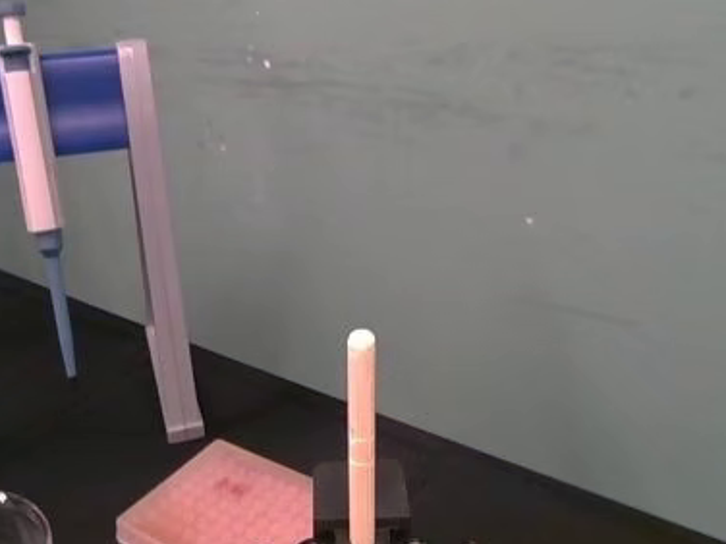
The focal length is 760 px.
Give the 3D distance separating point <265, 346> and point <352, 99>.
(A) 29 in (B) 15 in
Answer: B
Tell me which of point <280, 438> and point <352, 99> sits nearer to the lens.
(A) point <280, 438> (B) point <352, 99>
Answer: A
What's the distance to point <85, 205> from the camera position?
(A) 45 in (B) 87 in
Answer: A
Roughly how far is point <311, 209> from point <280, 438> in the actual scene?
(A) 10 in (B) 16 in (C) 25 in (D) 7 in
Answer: B
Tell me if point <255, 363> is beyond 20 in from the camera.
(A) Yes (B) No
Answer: A
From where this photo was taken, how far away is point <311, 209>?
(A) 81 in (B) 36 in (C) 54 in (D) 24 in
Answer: B
